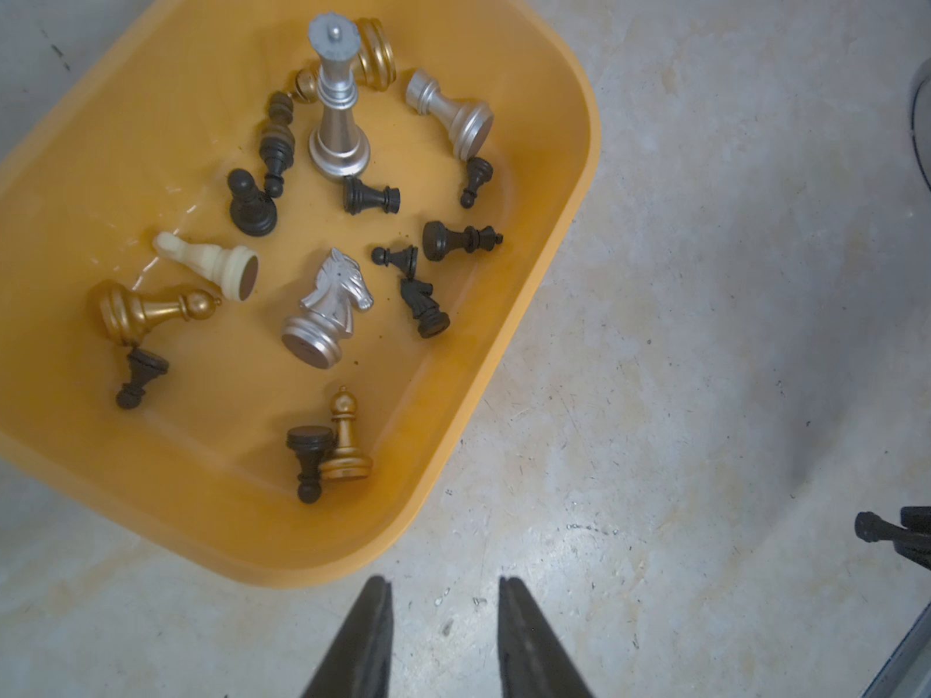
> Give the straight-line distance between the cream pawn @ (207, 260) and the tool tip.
153 mm
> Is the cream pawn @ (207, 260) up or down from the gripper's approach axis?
up
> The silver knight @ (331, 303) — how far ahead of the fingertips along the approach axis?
113 mm
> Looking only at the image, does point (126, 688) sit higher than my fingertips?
no
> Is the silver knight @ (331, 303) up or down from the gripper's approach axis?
up
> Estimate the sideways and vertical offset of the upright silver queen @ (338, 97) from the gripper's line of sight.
38 mm to the left, then 107 mm up
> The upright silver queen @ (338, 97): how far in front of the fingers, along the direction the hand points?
131 mm
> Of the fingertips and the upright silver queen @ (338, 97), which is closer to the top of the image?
the upright silver queen @ (338, 97)
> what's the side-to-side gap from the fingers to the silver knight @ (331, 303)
46 mm to the left
